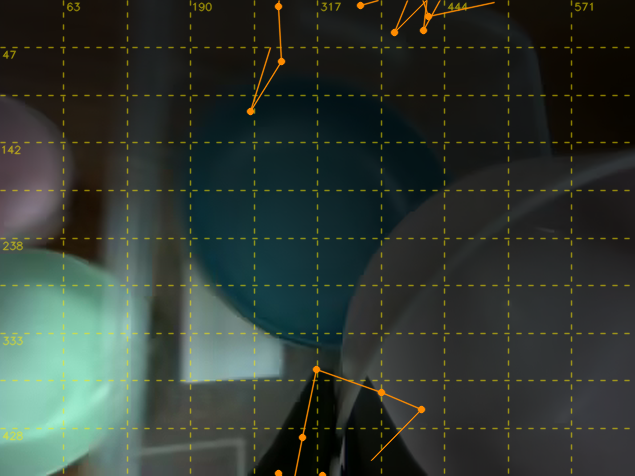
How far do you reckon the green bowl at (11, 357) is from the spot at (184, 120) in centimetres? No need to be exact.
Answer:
Just about 20cm.
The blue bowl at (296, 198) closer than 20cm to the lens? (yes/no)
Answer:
No.
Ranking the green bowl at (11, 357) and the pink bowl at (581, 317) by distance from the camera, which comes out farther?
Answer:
The green bowl is the farther one.
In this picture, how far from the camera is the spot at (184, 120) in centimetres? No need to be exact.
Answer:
I'd say 35cm.
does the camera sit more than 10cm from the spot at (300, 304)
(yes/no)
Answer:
Yes.
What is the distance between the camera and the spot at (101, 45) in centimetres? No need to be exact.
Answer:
The spot at (101, 45) sits about 34cm away.
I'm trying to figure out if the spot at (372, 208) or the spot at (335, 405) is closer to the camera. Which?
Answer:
The spot at (335, 405) is closest.
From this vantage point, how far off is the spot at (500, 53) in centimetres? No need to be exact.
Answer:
Depth: 32cm.
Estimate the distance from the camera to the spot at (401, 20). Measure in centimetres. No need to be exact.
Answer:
It's about 30cm away.
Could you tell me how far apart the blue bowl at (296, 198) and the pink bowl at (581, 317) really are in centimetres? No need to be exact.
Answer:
That's roughly 24cm.
